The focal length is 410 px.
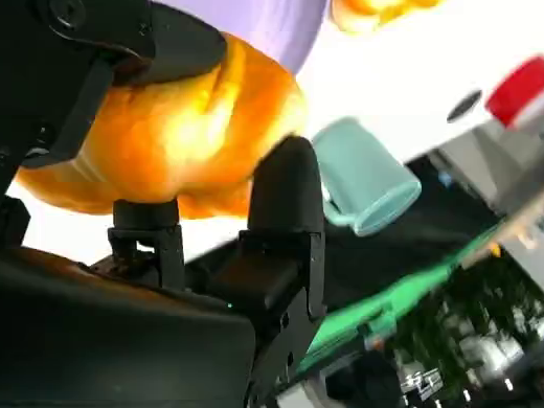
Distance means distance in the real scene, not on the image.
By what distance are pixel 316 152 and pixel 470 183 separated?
865 mm

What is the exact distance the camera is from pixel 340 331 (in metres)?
0.997

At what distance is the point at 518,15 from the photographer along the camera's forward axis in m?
0.438

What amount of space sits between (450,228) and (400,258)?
0.173 meters

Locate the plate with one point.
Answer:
[263, 7]

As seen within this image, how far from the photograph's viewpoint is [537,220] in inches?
78.31

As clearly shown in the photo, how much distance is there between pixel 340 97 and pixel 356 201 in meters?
0.096

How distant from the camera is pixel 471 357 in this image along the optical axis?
371.0 cm

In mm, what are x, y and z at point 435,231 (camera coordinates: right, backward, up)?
(391, -986, -67)

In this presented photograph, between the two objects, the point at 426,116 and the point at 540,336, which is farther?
the point at 540,336

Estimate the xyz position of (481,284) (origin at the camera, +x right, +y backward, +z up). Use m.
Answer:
(1.861, -3.635, -0.713)

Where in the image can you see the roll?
(170,137)

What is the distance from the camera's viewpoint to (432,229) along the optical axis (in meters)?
0.986

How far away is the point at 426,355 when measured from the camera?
3.845 metres

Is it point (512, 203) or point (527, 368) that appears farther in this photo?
point (527, 368)

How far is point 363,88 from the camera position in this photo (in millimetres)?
387

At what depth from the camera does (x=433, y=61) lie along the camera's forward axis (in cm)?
41.8

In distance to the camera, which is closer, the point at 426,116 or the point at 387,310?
the point at 426,116

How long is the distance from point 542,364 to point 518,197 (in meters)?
2.730
